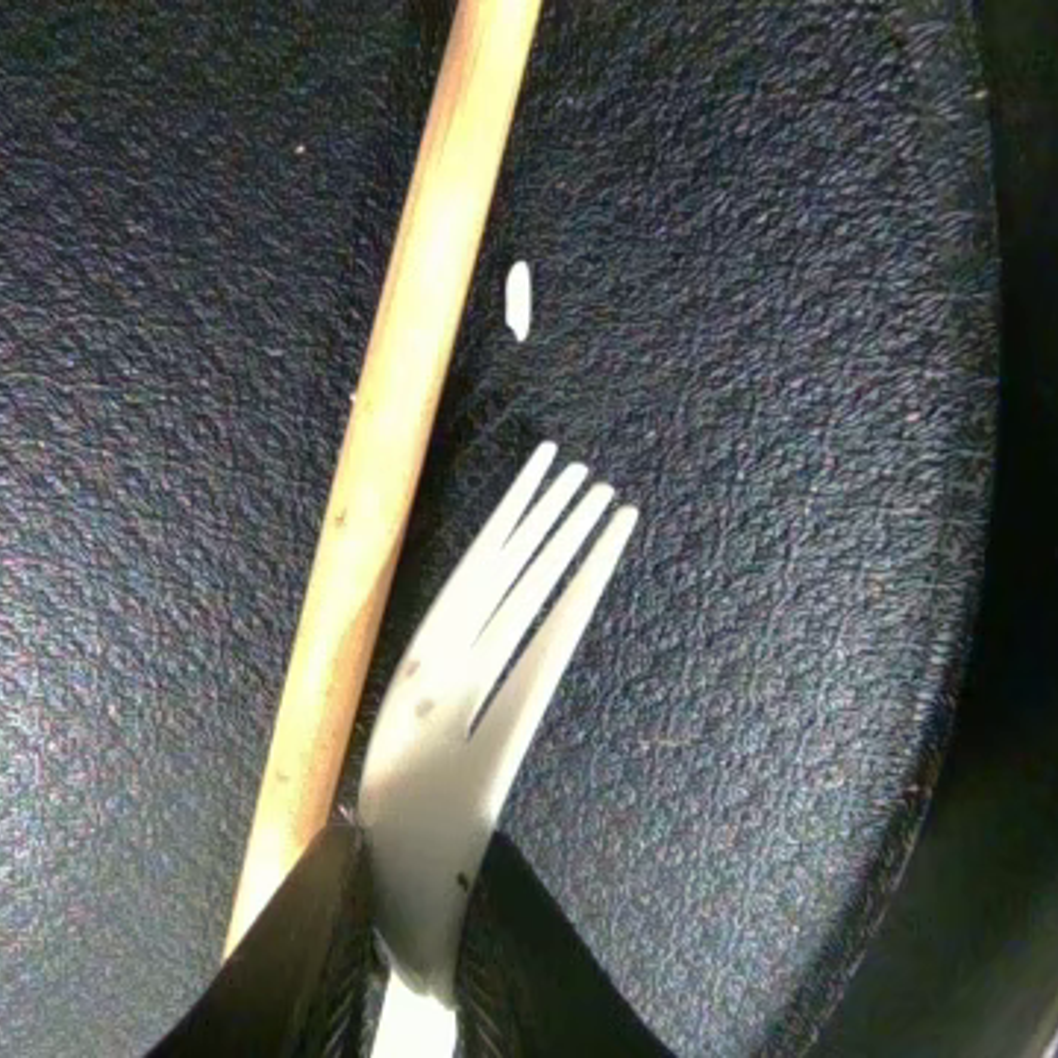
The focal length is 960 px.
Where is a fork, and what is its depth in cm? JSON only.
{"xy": [456, 730], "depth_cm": 9.1}
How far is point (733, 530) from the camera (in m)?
0.084
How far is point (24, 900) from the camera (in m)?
0.114
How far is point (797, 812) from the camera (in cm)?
9.4
